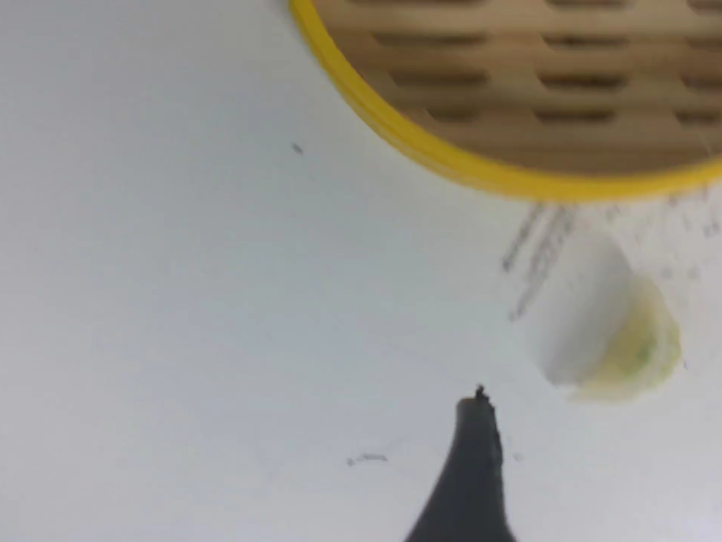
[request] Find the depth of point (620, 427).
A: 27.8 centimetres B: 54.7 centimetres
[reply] A
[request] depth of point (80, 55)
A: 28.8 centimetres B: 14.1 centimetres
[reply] A
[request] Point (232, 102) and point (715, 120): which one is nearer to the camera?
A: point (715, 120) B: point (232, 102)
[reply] A
